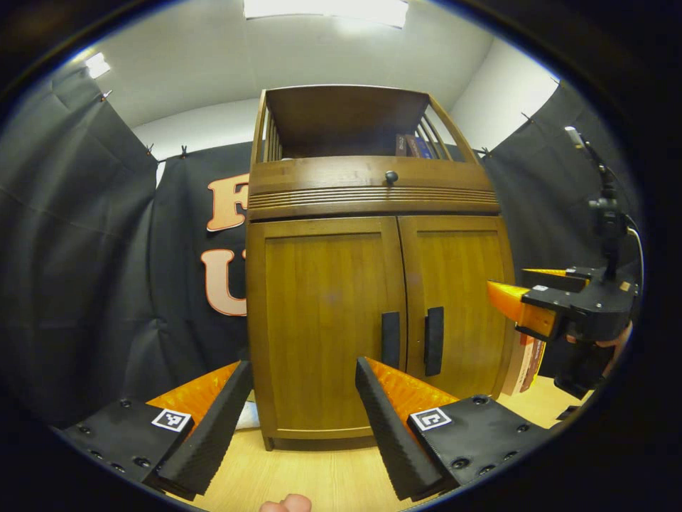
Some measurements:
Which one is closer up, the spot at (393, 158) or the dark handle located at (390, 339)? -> The dark handle located at (390, 339) sits closer.
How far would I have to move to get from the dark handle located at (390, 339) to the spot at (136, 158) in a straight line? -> Roughly 1299 mm in a straight line.
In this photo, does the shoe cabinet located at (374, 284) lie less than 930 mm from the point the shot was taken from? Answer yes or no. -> Yes
